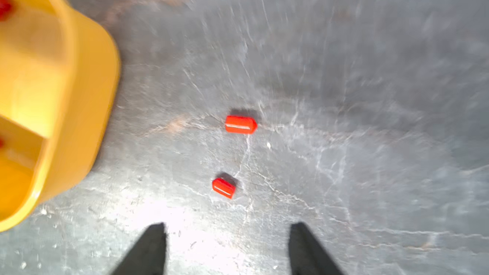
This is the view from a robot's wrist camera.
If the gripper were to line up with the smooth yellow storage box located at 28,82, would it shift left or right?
left
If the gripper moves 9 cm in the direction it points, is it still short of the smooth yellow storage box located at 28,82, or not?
Yes.
